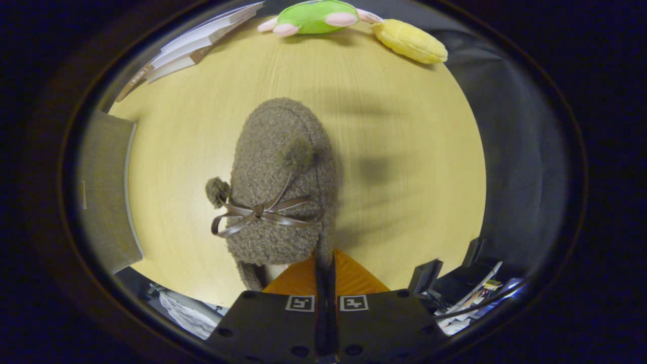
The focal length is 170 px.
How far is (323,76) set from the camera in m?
0.175

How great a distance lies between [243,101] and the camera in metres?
0.160

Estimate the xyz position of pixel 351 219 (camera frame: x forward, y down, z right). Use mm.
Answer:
(187, 40, 27)

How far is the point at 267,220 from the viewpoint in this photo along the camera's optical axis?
88 millimetres

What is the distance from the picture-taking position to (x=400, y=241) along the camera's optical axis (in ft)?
0.653

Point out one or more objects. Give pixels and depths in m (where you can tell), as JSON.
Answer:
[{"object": "fuzzy brown shoe", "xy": [280, 177], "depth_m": 0.097}, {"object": "yellow plush", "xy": [410, 41]}, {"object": "grey fabric panel", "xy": [103, 192]}, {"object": "yellow wooden table", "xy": [404, 126], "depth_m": 0.195}]

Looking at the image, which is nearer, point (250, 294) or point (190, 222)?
point (250, 294)

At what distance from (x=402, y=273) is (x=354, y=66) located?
36.9cm

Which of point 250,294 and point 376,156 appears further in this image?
point 376,156

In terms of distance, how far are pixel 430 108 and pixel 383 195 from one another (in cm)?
19.1

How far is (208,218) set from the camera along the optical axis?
0.512 ft

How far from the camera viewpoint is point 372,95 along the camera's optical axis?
0.612ft

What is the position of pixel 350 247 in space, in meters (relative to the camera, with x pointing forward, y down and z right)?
(0.189, 0.082, 0.028)

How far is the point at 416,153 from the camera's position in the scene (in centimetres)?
19.8

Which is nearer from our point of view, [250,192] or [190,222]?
[250,192]

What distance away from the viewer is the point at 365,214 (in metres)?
0.189

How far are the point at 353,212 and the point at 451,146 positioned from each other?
0.678 ft

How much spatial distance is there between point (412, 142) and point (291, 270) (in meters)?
0.218
